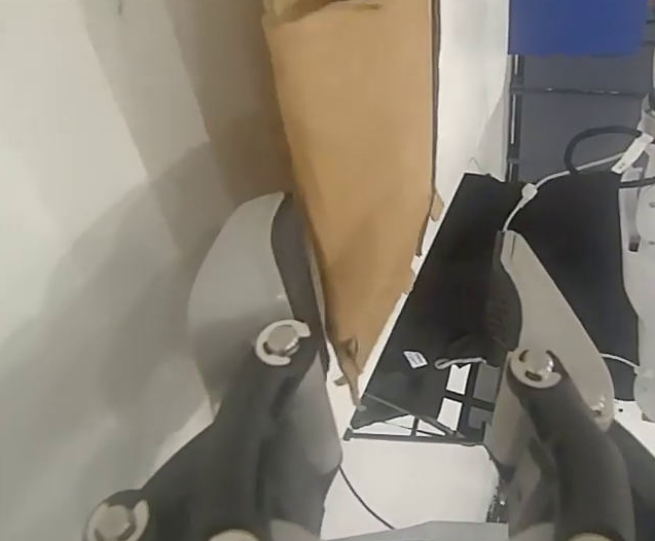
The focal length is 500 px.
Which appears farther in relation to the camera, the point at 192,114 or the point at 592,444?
the point at 192,114

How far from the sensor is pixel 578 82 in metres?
4.219

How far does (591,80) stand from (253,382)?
504.3 cm

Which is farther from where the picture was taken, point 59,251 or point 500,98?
point 500,98

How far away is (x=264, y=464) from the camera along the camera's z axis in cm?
7.9

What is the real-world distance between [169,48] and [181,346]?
0.068 m

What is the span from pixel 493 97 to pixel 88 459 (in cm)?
46.8

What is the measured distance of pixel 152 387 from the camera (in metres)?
0.120

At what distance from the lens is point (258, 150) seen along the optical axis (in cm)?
14.2

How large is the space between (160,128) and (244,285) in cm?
3.9

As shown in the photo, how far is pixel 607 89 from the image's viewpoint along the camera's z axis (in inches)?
160.04

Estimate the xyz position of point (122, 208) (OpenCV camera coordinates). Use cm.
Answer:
(-4.1, -1.3, 10.6)

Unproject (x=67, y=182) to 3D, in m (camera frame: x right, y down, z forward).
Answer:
(-0.046, -0.016, 0.094)

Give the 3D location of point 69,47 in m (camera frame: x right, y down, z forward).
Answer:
(-0.045, -0.039, 0.090)

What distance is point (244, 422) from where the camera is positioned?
0.276 feet

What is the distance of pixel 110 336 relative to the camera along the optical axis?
10.8 cm

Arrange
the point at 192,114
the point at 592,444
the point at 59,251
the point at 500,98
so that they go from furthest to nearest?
1. the point at 500,98
2. the point at 192,114
3. the point at 59,251
4. the point at 592,444

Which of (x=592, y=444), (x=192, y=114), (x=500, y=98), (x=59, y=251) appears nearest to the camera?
(x=592, y=444)

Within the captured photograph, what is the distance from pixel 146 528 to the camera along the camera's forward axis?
0.239 feet

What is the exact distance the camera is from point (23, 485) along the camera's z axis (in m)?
0.095

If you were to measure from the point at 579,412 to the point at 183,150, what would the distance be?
0.100m

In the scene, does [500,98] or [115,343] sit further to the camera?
[500,98]

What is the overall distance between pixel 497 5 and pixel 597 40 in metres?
0.189
